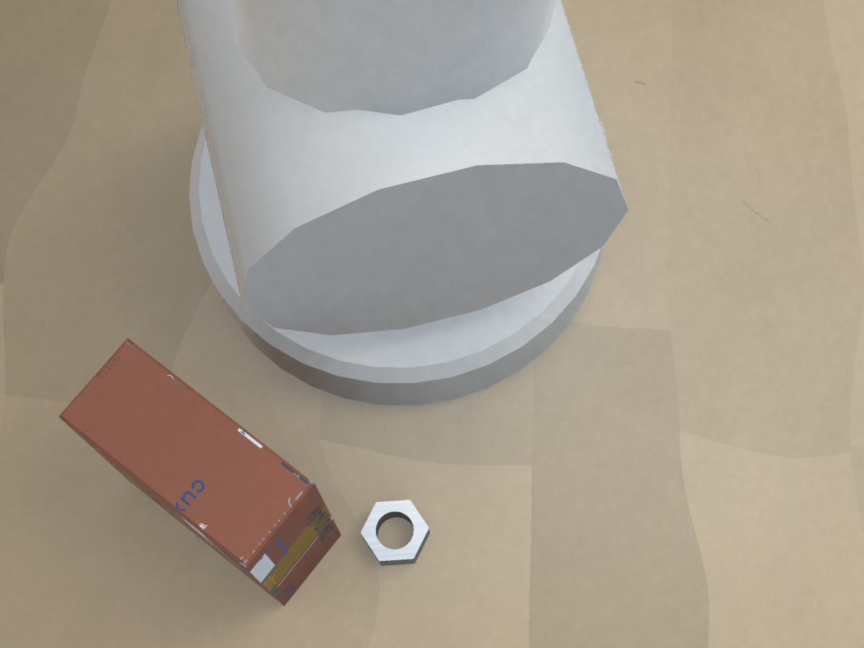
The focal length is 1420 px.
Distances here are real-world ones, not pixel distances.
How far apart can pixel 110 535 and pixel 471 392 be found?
0.129m

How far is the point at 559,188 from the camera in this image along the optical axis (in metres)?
0.364

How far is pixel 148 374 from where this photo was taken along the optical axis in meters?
0.404

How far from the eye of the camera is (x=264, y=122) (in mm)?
358

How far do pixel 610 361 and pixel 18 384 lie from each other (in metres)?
0.204

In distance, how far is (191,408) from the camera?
0.401 m

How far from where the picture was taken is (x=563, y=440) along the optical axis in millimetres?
479

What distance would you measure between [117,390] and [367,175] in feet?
0.365

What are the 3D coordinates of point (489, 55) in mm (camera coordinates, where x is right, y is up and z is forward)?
(13, 62, 330)

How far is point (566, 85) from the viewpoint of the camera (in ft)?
1.205

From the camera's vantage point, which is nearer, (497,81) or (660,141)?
(497,81)

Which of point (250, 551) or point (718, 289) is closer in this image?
point (250, 551)

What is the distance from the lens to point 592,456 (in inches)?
18.77

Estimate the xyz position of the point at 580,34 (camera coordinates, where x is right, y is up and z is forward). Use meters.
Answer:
(0.055, 0.107, 0.527)

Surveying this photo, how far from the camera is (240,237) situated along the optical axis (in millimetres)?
367

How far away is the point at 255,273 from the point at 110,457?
0.074 metres
